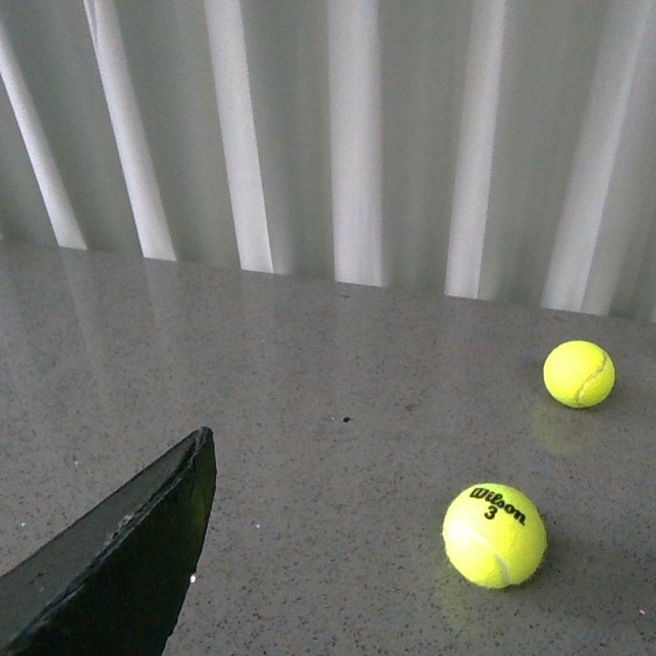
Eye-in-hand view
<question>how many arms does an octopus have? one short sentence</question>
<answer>An octopus has eight arms.</answer>
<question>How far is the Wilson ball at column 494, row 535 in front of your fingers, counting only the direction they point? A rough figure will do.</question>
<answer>0.16 m in the pointing direction.</answer>
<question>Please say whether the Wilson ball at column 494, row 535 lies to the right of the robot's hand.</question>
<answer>Yes</answer>
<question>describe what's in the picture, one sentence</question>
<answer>Two yellow tennis balls sit on a speckled grey surface in front of a pale, vertically ridged backdrop, with a dark pointed piece, possibly a gripper finger, at the lower left.</answer>
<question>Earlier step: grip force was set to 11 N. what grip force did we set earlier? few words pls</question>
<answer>11 N</answer>
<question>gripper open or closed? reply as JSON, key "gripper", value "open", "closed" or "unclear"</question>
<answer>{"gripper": "unclear"}</answer>
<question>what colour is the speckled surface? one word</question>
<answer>Grey</answer>
